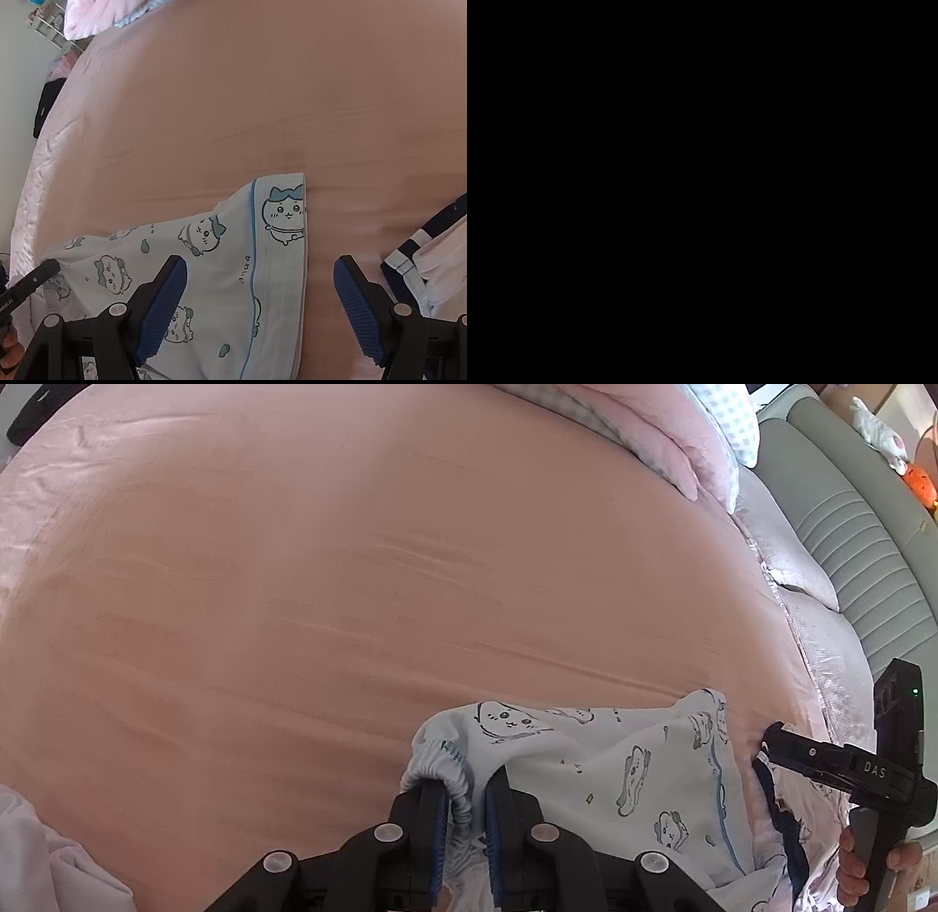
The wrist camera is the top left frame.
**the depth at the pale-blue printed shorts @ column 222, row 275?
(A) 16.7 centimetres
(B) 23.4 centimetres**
A

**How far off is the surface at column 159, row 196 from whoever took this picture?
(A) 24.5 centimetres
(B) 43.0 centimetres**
A

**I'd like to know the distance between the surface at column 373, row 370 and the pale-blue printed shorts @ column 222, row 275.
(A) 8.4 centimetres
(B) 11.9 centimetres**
B

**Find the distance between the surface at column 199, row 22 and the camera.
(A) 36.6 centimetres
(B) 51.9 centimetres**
A

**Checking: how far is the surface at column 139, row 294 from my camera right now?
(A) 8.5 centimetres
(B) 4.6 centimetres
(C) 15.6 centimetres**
A

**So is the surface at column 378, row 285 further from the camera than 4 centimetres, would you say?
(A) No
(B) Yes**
B

